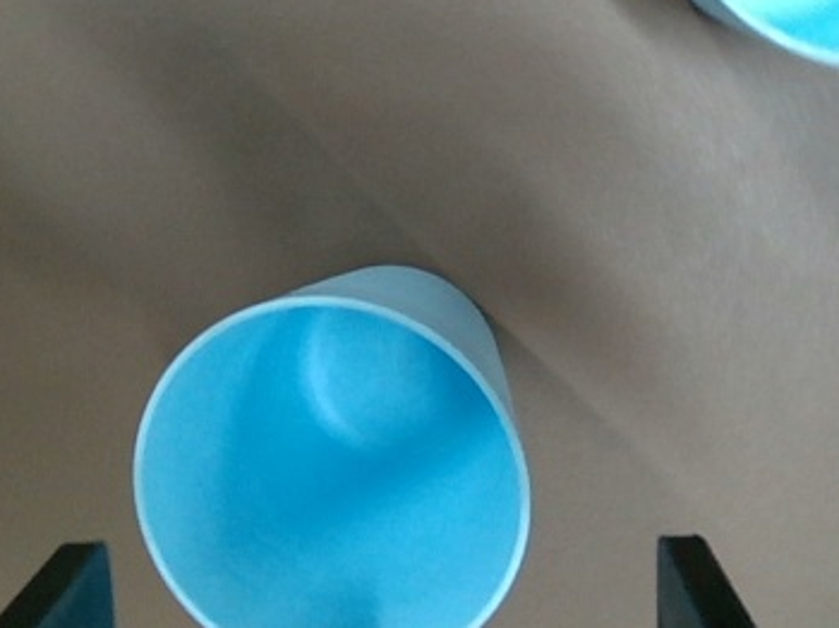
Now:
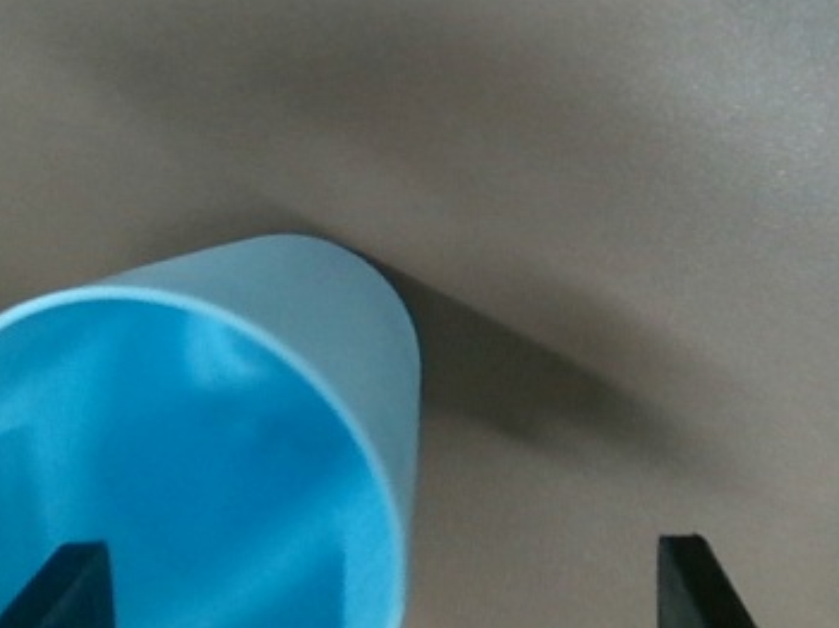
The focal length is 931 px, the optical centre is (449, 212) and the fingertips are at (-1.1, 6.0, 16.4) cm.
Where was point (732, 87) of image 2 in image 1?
[799, 252]
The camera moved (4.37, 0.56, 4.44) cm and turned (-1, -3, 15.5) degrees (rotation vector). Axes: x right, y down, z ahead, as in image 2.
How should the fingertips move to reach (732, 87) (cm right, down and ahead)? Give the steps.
Match in image 1: (799, 252)
Lens distortion: small
With the camera's turn undone = (799, 252) rotated by (1, 3, -15.5) degrees = (851, 133)
Parallax in x = 851 − 732 = 119 px
Pixels from centre = 851 − 449 = 402 px
Depth = (focal length × move right − pixels from centre × move ahead) ÷ parallax = (931 × 4.37 − 402 × 4.44) ÷ 119 = (4068.47 − 1784.88) ÷ 119 = 2283.59 ÷ 119 = 19.2 cm
Right of the camera = (x − centre x) × depth ÷ focal length = (732 − 449) × 19.2 ÷ 931 = 5.8 cm
Down from the camera = (y − centre y) × depth ÷ focal length = (87 − 212) × 19.2 ÷ 931 = -2.6 cm
From the fingertips = (right, down, depth) − fingertips = (5.8, -2.6, 19.2) − (-1.1, 6.0, 16.4) = (6.9, -8.6, 2.8) cm
Is that point where the fingertips would close? no
